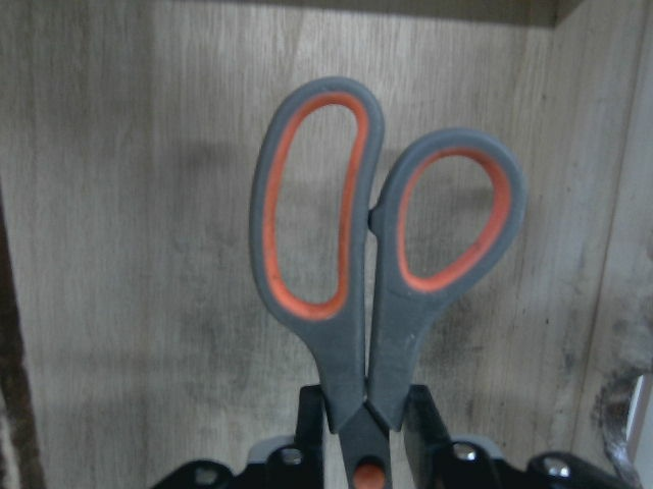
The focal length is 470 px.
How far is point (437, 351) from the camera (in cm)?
20.9
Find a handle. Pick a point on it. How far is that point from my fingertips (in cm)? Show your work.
Where the fingertips would meet: pixel (363, 416), depth ≈ 16.0 cm
Handle: pixel (330, 326), depth ≈ 13.7 cm
Ahead = object depth - fingertip depth = 13.7 - 16.0 = -2.3 cm
Right of the fingertips ≈ -1.2 cm
Down from the fingertips ≈ -3.4 cm
Total distance = sqrt(ahead^2 + right^2 + down^2) = sqrt((-2.3)^2 + (-1.2)^2 + (-3.4)^2) = 4.3 cm
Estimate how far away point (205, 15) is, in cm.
16.9
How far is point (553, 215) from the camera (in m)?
0.186
